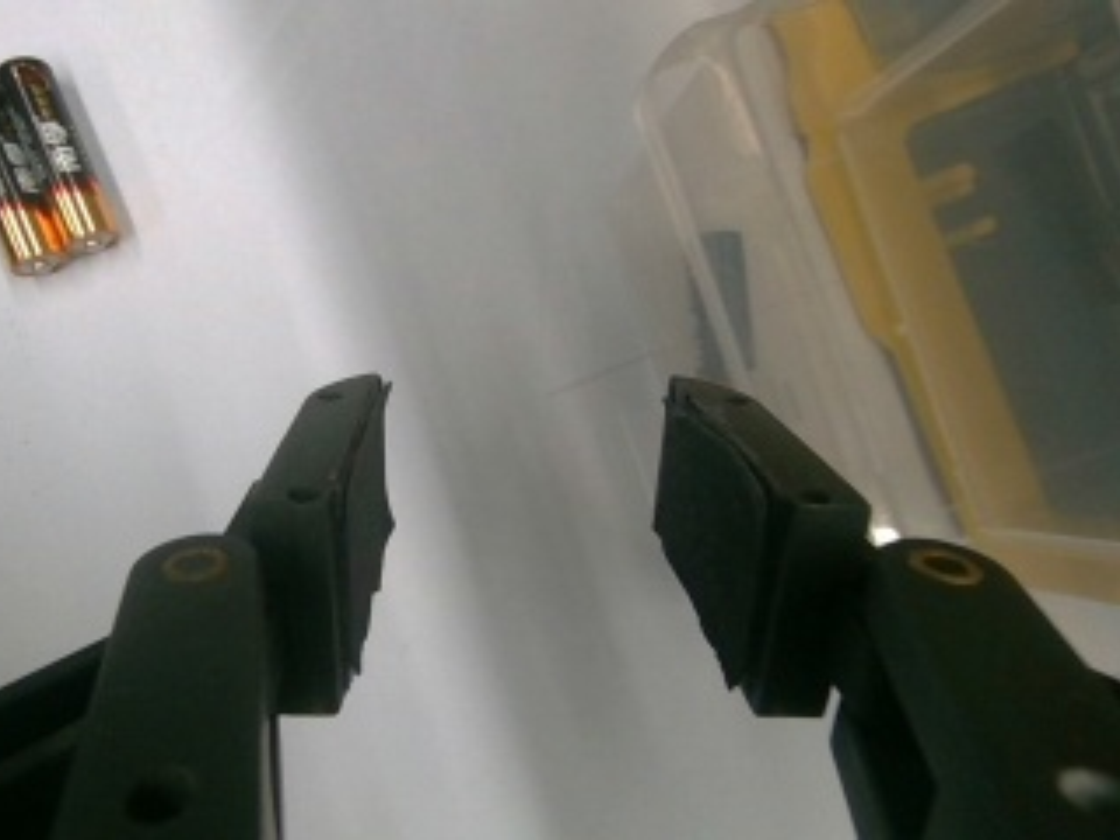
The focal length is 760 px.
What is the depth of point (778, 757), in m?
0.213
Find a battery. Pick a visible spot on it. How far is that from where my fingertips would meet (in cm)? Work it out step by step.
Where the fingertips would meet: pixel (524, 464), depth ≈ 11.2 cm
Battery: pixel (26, 78), depth ≈ 18.9 cm
Forward = object depth - fingertip depth = 18.9 - 11.2 = 7.7 cm
Right of the fingertips ≈ -11.8 cm
Down from the fingertips ≈ -9.2 cm
Distance = √(forward² + right² + down²) = √(7.7² + (-11.8)² + (-9.2)²) = 16.8 cm
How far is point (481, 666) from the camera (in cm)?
20.6
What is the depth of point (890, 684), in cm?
6.5
